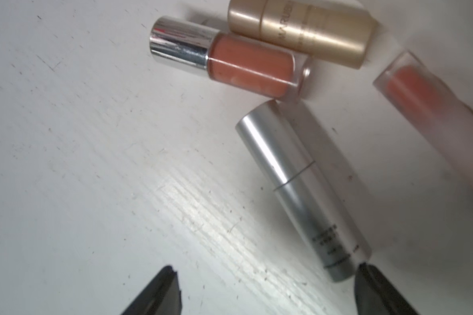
- So in this frame, is the lipstick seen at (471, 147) off to the left or the right of the gripper?
A. left B. right
- B.
- Is the gold tube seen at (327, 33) to the right of the lipstick or to the left of it, in the image?
A. right B. left
- B.
- Does moving the gripper forward 50 mm result in the fingertips passing the lipstick?
A. No B. Yes
- B.
- Which way, up or down in the image, would the lipstick have to slide to end up at the gold tube?
A. down B. up
- B.
- Would moving the gripper ahead by 100 mm leave its fingertips short of the gold tube?
A. No B. Yes
- A.
